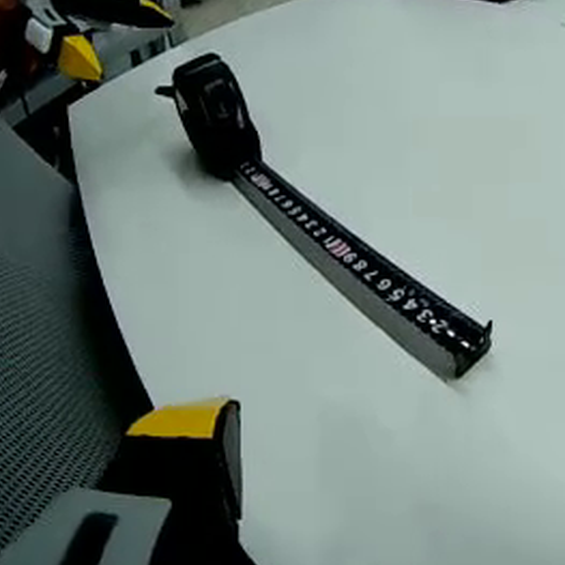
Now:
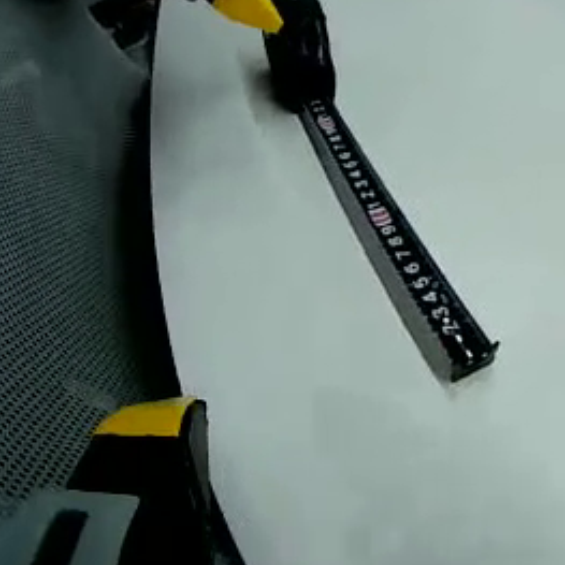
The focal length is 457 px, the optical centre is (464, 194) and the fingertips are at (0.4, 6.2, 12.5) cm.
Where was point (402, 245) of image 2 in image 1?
[368, 267]
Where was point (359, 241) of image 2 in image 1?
[322, 275]
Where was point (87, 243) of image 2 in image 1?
[56, 352]
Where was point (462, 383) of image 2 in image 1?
[468, 376]
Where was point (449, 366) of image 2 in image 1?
[450, 362]
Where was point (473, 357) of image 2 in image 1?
[472, 347]
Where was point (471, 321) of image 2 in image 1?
[458, 313]
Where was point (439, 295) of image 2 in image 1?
[418, 300]
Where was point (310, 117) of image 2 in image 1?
[244, 179]
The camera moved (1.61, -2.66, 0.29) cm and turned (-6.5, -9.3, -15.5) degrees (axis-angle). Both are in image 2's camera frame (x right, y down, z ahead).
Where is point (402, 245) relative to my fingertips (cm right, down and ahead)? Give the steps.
Same point in image 1: (368, 267)
Lens distortion: small
Corrected for the turn = (368, 267) rotated by (6.5, 9.3, 15.5) degrees = (435, 197)
Disparity in y = 197 − 245 = -48 px
Pixels from centre = 197 − 194 = 3 px
Depth = (focal length × move down − pixels from centre × move ahead) ÷ disparity = (457 × (-2.66) − 3 × 0.29) ÷ (-48) = (-1215.62 − 0.87) ÷ (-48) = -1216.49 ÷ (-48) = 25.3 cm
Right of the camera = (x − centre x) × depth ÷ focal length = (402 − 464) × 25.3 ÷ 457 = -3.4 cm
Down from the camera = (y − centre y) × depth ÷ focal length = (245 − 194) × 25.3 ÷ 457 = 2.8 cm
From the fingertips = (right, down, depth) − fingertips = (-3.4, 2.8, 25.3) − (0.4, 6.2, 12.5) = (-3.8, -3.4, 12.8) cm
Between the fingers? no
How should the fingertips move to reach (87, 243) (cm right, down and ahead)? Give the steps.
Same point in image 1: (56, 352)
Lens distortion: too large to triangulate
Estimated depth ≈ 21.1 cm
Right of the camera ≈ -23.5 cm
Down from the camera ≈ 3.1 cm
From the fingertips = (right, down, depth) − fingertips = (-23.5, 3.1, 21.1) − (0.4, 6.2, 12.5) = (-23.9, -3.1, 8.6) cm
Between the fingers? no
